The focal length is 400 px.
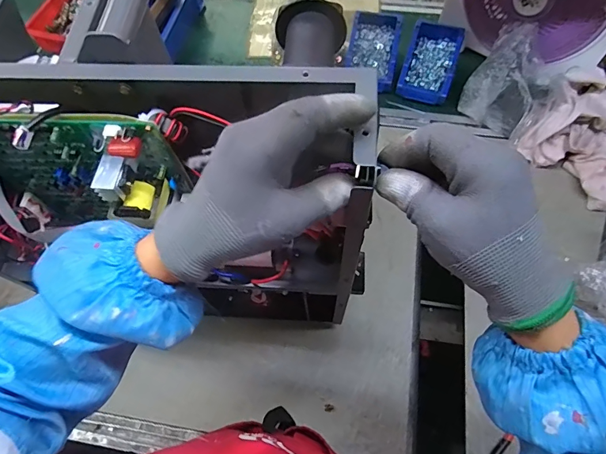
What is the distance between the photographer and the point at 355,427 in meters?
0.599

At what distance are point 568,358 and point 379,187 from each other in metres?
0.150

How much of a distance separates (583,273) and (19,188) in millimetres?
743

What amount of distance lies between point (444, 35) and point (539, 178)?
36.9 centimetres

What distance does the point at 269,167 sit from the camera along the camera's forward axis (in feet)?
0.769

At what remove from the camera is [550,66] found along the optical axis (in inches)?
31.91

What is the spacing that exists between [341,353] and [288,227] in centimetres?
45.4

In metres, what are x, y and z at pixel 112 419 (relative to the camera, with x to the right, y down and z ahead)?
(-0.292, 0.295, 0.620)

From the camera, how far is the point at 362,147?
256 millimetres

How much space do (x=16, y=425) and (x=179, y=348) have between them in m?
0.395

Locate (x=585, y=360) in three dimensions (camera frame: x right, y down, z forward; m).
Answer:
(0.165, 0.078, 0.236)

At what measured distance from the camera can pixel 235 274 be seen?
1.571ft

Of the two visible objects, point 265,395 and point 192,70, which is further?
point 265,395

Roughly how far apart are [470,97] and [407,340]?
1.605 feet

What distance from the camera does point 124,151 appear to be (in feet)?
1.040

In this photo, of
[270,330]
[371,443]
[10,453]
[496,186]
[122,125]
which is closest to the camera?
[496,186]

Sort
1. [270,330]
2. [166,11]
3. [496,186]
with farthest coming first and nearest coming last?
[166,11], [270,330], [496,186]

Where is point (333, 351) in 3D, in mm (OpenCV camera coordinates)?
(50, 200, 650)

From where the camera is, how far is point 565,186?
0.779 m

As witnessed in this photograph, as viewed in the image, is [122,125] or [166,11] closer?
[122,125]

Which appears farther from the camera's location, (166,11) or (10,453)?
(166,11)

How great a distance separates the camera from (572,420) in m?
0.232

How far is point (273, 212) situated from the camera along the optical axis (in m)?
0.244
